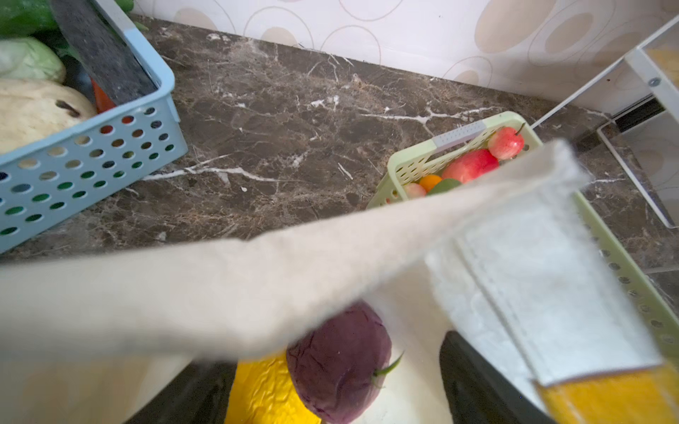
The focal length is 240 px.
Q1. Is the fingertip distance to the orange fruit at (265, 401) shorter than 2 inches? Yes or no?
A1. no

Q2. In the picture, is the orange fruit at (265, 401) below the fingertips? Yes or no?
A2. yes

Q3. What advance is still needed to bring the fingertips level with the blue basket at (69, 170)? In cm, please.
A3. 10.5 centimetres

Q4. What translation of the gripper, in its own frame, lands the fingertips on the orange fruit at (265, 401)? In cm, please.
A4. left: 4.2 centimetres, down: 7.0 centimetres, forward: 1.8 centimetres

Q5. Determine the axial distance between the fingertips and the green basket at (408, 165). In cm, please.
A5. 16.1 centimetres

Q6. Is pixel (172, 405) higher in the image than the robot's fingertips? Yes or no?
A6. no

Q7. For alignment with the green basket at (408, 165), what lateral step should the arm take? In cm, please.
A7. right: 7.2 centimetres

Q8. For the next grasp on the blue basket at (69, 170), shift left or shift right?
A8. left

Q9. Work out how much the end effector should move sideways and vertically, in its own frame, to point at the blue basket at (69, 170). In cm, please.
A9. left: 18.9 centimetres, up: 3.7 centimetres

